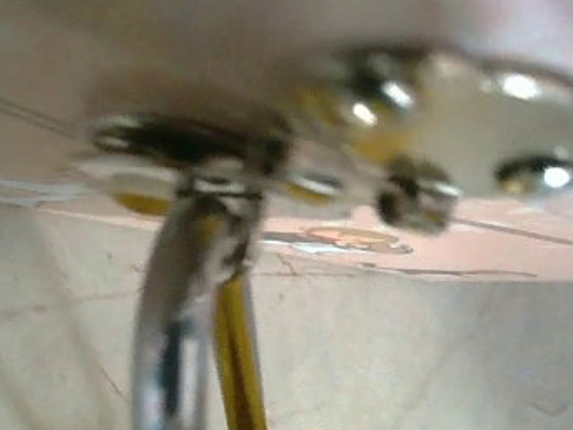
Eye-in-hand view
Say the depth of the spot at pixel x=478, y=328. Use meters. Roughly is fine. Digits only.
0.18
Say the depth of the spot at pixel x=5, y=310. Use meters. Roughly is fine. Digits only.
0.09
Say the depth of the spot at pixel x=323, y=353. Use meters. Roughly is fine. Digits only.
0.14
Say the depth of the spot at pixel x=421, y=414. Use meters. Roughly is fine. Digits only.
0.16
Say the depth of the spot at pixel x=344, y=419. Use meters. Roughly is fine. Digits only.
0.14
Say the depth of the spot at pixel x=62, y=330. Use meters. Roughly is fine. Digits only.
0.10
